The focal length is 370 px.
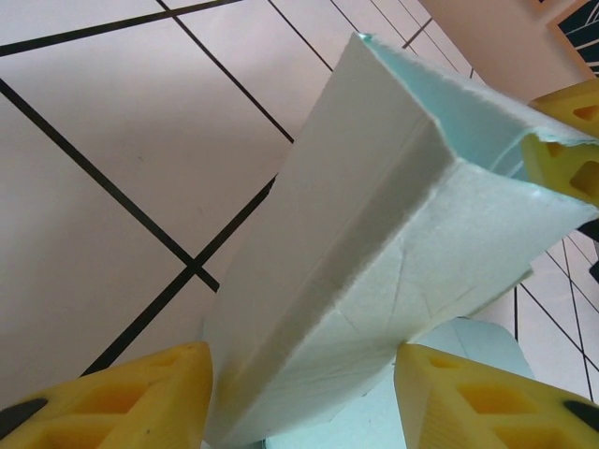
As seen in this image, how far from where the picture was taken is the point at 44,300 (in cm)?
10.3

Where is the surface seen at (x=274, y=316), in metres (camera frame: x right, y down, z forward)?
(-0.005, 0.018, 0.076)

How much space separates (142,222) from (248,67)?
4.88 inches

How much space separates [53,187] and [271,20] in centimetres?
19.8

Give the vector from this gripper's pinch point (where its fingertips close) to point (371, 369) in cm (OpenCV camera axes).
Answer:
(1.8, 0.3, 0.2)

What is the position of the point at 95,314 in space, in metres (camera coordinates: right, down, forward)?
(-0.060, 0.026, 0.110)

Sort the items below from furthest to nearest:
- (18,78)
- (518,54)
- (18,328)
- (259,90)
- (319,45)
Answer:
(518,54) > (319,45) > (259,90) > (18,78) > (18,328)

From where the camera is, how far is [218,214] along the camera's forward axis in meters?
0.154

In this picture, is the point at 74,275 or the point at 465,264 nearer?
the point at 465,264

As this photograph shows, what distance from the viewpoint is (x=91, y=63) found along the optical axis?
14.9 cm

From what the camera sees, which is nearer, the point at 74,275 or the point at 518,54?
the point at 74,275

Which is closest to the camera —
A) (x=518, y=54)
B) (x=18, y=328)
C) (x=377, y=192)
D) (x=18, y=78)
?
(x=377, y=192)

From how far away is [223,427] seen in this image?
0.321 feet

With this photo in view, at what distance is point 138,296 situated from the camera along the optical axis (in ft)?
0.392

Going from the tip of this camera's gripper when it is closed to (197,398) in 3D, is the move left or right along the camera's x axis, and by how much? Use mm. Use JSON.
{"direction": "left", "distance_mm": 24}

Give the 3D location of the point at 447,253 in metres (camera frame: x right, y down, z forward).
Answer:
(0.025, 0.005, 0.062)

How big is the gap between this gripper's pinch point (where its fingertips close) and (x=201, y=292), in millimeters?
55

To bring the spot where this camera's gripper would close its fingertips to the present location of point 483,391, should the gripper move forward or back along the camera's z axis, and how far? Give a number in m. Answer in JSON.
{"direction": "back", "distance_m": 0.022}

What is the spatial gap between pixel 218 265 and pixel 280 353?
75 mm

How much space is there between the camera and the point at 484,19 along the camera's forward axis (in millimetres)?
578

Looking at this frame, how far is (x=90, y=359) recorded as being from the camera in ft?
0.341

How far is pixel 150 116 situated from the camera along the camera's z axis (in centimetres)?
15.5

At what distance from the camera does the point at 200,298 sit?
0.434ft

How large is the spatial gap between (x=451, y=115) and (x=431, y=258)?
0.025m

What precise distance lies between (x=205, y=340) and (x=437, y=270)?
0.086 metres

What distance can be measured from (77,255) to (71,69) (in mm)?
78
